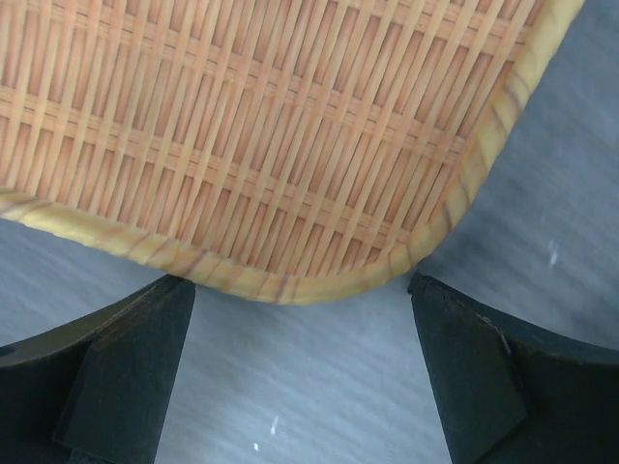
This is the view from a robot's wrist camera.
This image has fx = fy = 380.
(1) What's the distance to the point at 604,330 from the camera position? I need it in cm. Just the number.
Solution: 16
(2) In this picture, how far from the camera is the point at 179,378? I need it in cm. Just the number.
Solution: 17
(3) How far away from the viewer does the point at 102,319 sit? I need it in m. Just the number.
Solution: 0.09
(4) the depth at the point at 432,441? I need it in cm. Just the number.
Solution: 18
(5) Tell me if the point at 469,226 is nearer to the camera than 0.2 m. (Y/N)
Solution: Y
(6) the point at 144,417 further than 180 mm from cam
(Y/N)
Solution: N
